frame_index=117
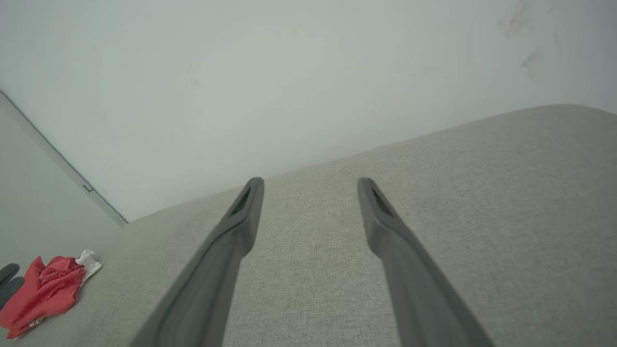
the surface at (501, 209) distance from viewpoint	23.8cm
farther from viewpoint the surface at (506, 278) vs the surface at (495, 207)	the surface at (495, 207)
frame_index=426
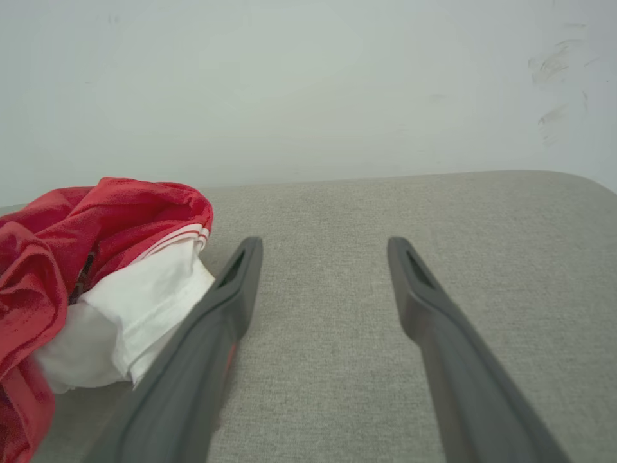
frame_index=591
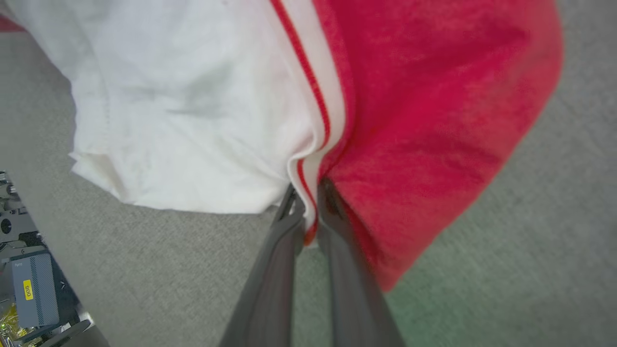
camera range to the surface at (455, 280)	8.9cm
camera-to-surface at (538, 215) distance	8.4cm
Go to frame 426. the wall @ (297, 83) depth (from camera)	55.6cm
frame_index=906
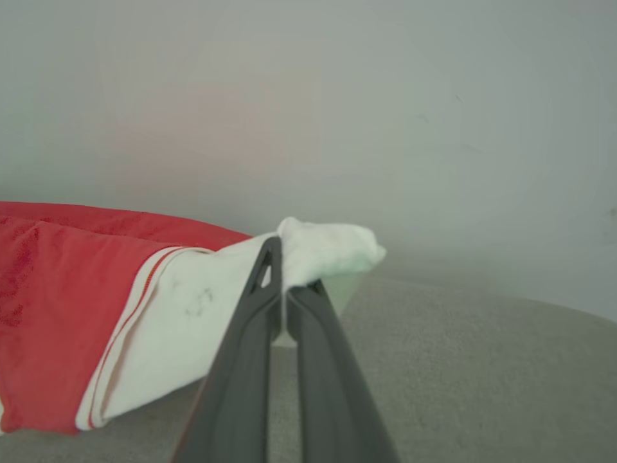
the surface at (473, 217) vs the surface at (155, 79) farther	the surface at (473, 217)
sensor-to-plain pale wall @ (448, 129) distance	35.0cm
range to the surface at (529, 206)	41.0cm
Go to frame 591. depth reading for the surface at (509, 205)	8.6cm
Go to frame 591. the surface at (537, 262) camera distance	8.4cm
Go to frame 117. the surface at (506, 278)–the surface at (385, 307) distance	10.1cm
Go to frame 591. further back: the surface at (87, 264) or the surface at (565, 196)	the surface at (87, 264)
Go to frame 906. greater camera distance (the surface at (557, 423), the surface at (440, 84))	the surface at (440, 84)
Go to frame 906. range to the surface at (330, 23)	28.7cm
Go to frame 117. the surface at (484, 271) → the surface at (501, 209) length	8.0cm
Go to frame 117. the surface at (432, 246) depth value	23.1cm
